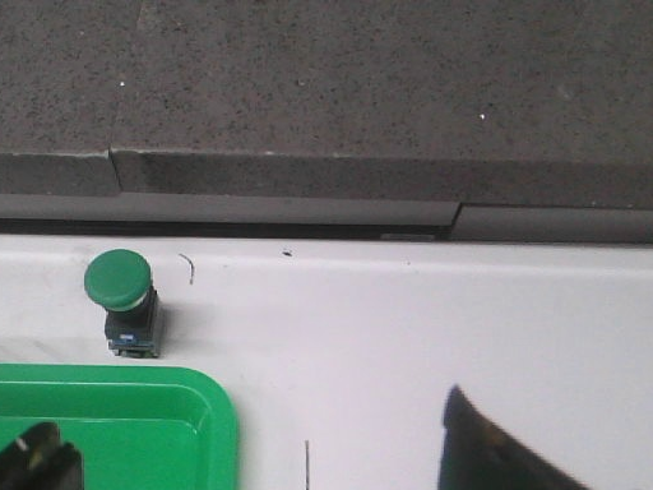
**Question:** If I draw an arrow from the gripper to the green button located at [117, 274], does it point right or left?
**Answer:** left

**Question:** Of the two upright gridlines in a rule-of-thirds overlay, which one, left or right, is closer to the green button located at [117, 274]?
**Answer:** left

